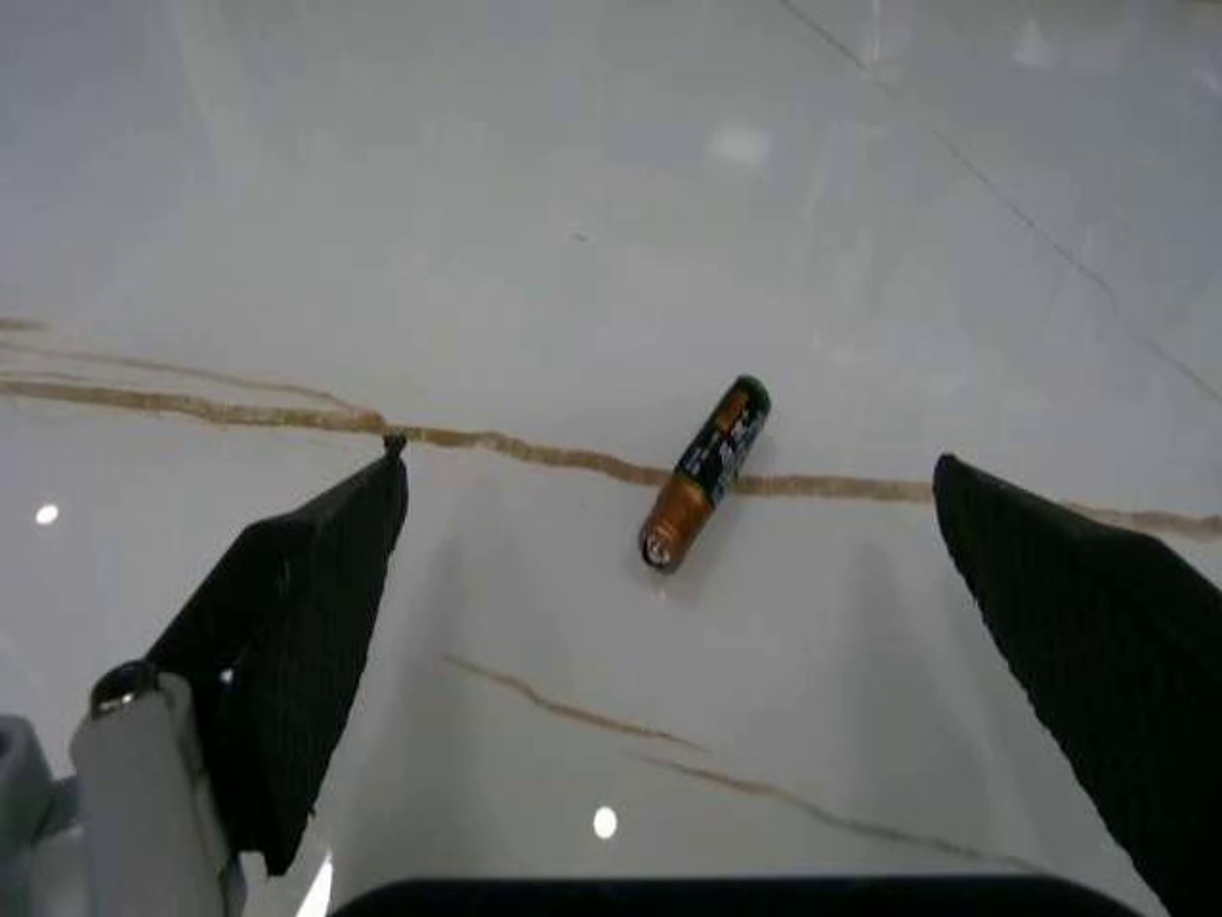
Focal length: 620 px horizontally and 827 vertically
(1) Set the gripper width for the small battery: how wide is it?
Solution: about 11 mm
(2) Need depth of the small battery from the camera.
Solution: about 130 mm
